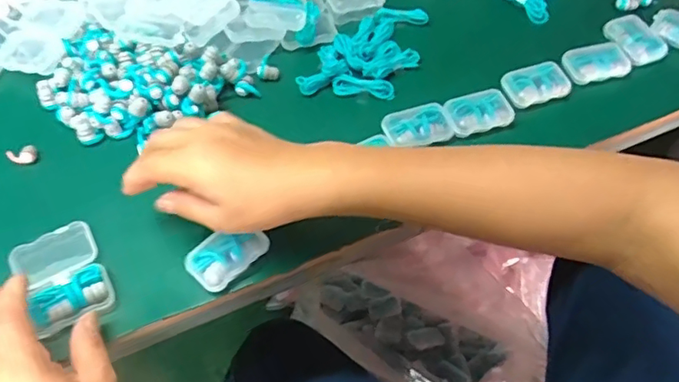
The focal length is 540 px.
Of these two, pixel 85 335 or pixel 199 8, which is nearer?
pixel 85 335

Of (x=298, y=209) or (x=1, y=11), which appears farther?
(x=1, y=11)

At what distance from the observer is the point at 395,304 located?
3.011ft

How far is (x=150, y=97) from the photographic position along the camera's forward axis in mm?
444

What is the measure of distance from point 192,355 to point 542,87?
899 mm

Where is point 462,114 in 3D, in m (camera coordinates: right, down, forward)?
(0.106, -0.066, 0.467)

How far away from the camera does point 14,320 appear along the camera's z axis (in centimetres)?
31.2

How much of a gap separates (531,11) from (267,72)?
0.287 m

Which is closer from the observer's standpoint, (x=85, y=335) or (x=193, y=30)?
(x=85, y=335)

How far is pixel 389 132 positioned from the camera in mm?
455

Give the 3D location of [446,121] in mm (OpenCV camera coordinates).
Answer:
(91, -59, 459)

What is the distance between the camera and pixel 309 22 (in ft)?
1.683

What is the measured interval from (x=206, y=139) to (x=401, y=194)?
127mm

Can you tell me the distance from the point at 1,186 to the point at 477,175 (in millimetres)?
388

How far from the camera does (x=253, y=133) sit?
0.351m

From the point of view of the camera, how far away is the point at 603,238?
0.310 m

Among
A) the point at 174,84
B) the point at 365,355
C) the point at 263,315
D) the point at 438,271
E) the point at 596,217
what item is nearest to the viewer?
the point at 596,217

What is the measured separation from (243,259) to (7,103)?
12.27 inches

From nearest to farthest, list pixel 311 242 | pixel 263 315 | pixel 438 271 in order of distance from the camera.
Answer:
pixel 311 242 → pixel 438 271 → pixel 263 315

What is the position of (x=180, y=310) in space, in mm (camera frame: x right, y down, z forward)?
(-113, 85, 382)

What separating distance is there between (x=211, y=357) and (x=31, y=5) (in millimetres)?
800

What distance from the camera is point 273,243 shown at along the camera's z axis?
40.1 cm

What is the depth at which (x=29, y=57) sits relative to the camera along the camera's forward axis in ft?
1.591
